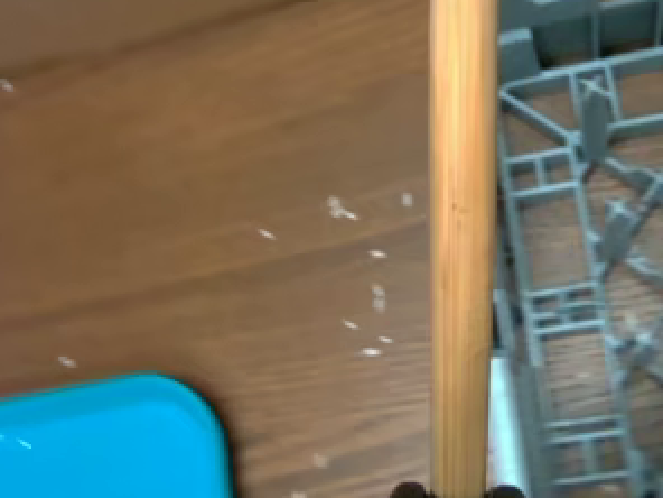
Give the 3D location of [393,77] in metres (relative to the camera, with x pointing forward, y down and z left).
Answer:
(0.423, -0.099, -0.037)

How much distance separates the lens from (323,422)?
0.392 meters

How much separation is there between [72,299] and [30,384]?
5.5cm

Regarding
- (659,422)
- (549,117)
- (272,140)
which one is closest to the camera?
(659,422)

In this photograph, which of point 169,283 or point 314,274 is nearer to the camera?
point 314,274

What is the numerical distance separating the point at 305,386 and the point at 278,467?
44mm

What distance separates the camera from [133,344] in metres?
0.444

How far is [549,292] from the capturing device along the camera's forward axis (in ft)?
1.133

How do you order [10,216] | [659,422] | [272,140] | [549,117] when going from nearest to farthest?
1. [659,422]
2. [549,117]
3. [272,140]
4. [10,216]

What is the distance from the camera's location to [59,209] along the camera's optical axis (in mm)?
486

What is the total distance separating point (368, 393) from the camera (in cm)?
38.7

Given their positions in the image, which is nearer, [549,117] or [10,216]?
[549,117]

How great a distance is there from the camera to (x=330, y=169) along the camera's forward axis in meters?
0.425

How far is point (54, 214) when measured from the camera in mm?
485

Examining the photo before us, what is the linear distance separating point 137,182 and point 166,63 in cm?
7.9

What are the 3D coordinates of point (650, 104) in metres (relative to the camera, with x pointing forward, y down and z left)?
(0.360, -0.076, -0.167)

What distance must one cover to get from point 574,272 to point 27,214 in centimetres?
34.1

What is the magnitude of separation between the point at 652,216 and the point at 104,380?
0.308 m

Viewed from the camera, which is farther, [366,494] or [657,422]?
[366,494]

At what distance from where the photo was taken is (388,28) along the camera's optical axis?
43.2 centimetres

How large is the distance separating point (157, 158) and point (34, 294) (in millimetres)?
112

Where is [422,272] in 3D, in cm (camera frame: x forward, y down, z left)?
(39.1, 1.3, -5.0)

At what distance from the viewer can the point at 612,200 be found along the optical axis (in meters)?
0.354
